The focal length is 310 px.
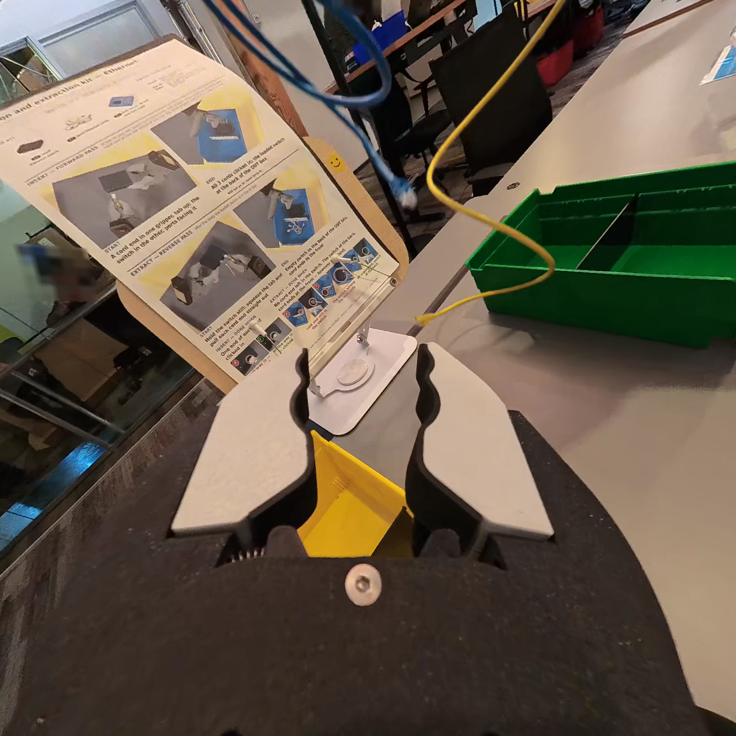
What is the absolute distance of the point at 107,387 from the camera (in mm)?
3322

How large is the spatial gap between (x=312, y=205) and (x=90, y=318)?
3.441 meters

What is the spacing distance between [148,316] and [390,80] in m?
0.320

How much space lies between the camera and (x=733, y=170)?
0.361 metres

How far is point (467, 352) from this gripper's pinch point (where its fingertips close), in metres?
0.382

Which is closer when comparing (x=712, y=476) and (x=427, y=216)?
(x=712, y=476)

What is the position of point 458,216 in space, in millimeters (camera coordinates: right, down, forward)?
(242, -405, 827)

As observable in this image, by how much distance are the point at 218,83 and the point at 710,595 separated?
696 mm

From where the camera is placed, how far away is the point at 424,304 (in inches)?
24.69

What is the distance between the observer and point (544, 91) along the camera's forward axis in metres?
1.298

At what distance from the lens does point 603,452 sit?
0.315 m

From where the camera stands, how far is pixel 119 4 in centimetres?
264.7

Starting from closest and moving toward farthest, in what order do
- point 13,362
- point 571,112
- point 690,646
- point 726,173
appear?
point 690,646 → point 726,173 → point 571,112 → point 13,362

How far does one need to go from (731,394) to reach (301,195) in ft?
1.702

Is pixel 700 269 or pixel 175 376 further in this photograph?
pixel 175 376

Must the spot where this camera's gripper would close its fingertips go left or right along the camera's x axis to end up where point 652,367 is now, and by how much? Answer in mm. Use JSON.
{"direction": "right", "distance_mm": 322}

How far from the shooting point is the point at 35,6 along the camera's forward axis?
2.381 metres

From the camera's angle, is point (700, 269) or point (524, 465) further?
point (700, 269)

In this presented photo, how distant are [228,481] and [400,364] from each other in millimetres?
473

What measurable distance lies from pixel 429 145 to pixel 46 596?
3969 mm

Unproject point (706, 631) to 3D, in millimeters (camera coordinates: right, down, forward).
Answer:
(236, 183, 215)

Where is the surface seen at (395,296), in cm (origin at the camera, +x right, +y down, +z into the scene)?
(6.3, -16.1, 69.6)

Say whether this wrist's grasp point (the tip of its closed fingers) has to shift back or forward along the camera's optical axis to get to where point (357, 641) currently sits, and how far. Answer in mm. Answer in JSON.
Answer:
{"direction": "back", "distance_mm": 101}

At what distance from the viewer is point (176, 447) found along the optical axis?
0.253 feet

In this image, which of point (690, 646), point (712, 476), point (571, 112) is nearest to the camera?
point (690, 646)

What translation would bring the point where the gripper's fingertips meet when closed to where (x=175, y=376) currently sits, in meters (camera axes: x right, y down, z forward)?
(-1.780, 0.085, 2.712)

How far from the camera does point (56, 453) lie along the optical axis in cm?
292.5
